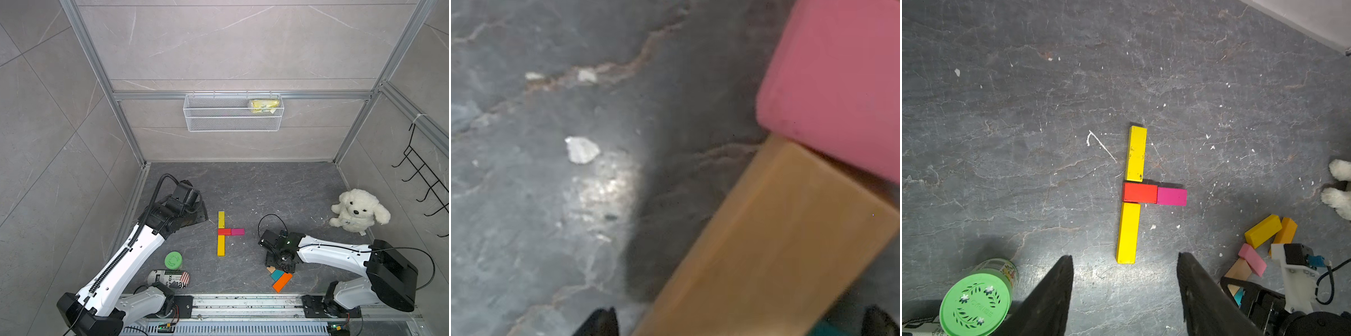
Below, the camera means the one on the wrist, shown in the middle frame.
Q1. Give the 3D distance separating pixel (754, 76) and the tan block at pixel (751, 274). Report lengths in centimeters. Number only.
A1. 4.0

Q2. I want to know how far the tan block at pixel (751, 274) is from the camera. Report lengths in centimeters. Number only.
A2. 8.5

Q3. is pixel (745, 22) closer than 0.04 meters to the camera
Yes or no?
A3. no

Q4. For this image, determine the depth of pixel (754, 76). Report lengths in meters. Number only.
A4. 0.082

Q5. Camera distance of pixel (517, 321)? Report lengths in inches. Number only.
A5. 5.0

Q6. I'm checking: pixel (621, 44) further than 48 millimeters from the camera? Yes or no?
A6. yes

